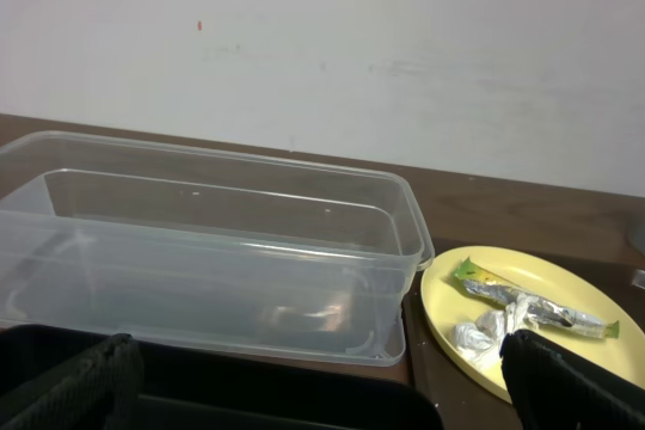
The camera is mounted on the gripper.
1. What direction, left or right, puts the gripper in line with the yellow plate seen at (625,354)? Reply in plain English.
For alignment with the yellow plate, the direction of travel is right.
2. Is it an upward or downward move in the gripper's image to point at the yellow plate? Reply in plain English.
To point straight at the yellow plate, the robot's hand shifts in its camera picture down.
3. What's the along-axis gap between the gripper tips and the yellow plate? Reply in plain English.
Looking down the gripper's axis, the fingertips are behind the yellow plate by 16.0 cm.
